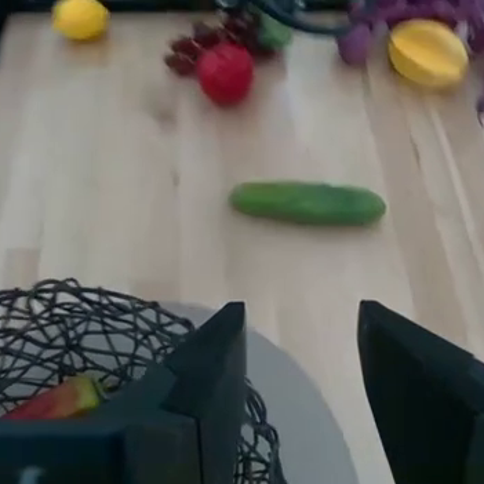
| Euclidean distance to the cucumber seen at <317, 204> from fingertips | 36.4 centimetres. |
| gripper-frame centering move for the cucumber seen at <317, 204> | 5.6 centimetres to the right / 6.8 centimetres down. |
